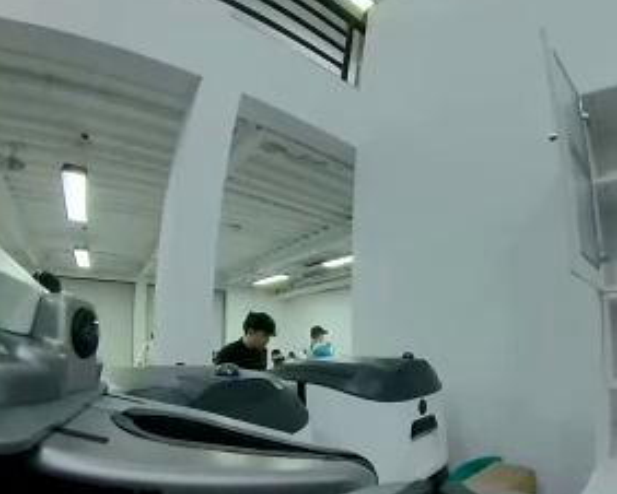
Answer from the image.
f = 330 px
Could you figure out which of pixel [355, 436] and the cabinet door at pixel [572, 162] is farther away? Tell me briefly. Farther: pixel [355, 436]
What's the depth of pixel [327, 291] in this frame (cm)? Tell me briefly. Close to 554.1 centimeters.
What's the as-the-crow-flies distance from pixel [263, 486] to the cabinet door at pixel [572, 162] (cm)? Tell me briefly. Around 80.0 centimeters, point to point.
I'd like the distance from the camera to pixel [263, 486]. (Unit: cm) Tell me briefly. Approximately 8.3 centimeters.
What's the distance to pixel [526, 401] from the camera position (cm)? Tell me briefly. Somewhere near 89.1 centimeters.
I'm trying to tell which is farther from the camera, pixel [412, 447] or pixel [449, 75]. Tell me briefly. Pixel [449, 75], by depth.
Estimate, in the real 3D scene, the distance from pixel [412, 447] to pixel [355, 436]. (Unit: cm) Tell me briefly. 19.8 centimeters or so.
